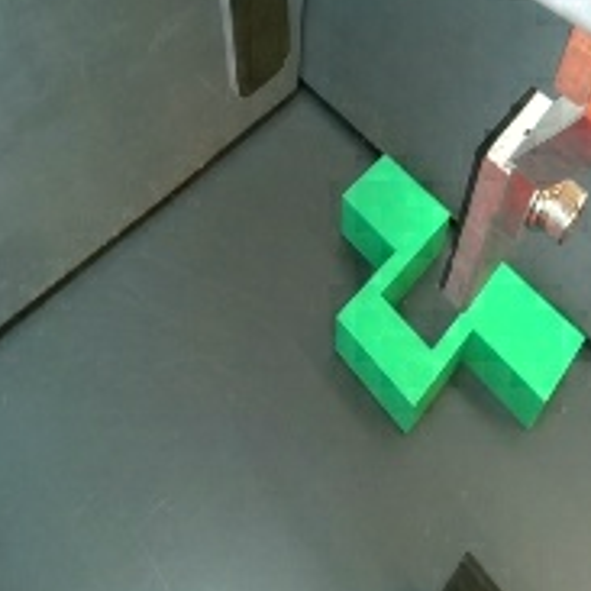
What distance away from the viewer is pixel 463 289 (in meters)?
0.134

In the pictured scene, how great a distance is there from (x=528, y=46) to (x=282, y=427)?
25.0 centimetres

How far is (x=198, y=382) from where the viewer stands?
0.322 metres

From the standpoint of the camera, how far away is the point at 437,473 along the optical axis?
0.958 ft

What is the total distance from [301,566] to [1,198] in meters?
0.253

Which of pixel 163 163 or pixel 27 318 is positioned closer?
pixel 27 318

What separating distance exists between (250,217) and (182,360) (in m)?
0.097

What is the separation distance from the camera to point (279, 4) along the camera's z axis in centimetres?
16.3

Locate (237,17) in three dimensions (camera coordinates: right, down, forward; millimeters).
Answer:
(-18, -65, 155)

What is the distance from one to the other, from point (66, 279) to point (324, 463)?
0.205 m

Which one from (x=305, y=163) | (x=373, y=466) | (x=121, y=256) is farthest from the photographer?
(x=305, y=163)

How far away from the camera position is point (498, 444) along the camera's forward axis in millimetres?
297

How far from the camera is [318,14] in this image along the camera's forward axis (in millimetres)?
419

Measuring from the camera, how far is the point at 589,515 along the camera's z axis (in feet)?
0.910

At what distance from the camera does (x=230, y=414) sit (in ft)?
1.025

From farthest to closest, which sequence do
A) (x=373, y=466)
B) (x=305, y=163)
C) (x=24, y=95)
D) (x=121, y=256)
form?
(x=305, y=163) > (x=121, y=256) > (x=24, y=95) > (x=373, y=466)

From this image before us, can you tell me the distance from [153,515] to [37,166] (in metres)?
0.187

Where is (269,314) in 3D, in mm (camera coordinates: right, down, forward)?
(-17, 9, 341)

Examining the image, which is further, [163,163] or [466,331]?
[163,163]

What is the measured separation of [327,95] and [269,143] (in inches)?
2.34

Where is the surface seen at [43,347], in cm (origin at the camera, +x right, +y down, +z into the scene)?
(-16.4, 2.5, 33.7)

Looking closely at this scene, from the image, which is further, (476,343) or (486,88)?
(486,88)

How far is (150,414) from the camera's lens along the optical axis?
315 millimetres
